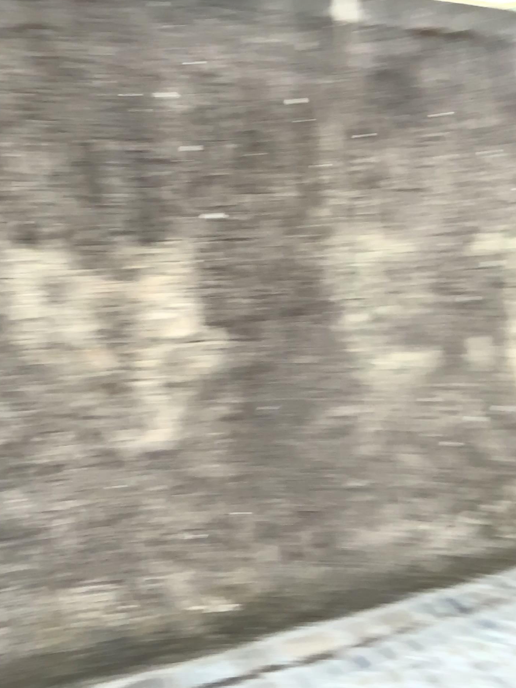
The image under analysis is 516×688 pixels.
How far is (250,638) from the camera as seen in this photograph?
2.24 meters

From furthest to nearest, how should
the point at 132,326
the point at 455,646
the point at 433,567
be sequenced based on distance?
the point at 433,567 > the point at 455,646 > the point at 132,326

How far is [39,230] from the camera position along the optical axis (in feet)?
6.40

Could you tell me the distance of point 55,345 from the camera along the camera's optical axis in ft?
6.46

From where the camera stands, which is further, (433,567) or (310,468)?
(433,567)

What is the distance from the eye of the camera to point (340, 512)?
242cm

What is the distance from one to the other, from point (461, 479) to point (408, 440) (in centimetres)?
37

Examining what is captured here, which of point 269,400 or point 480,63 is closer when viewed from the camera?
point 269,400

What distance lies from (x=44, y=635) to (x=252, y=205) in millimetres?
1677

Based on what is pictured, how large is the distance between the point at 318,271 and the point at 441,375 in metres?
0.77

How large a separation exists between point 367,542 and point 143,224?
1.58m

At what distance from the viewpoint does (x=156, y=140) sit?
6.93 ft

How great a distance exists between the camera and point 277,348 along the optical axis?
7.57 ft

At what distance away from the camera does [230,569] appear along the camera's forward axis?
7.30 feet

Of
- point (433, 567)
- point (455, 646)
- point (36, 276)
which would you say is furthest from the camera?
point (433, 567)

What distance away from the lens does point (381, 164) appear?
8.25 ft

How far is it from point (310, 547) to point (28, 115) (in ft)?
6.22

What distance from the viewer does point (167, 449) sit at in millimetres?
2124

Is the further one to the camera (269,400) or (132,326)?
(269,400)

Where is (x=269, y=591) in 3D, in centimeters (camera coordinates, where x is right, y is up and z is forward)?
(4, -96, 229)

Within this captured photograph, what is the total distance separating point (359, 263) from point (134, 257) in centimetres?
94

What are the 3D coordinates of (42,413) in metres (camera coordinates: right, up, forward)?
(-0.72, -0.23, 1.95)

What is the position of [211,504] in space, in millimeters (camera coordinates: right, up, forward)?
(-172, -597, 2192)
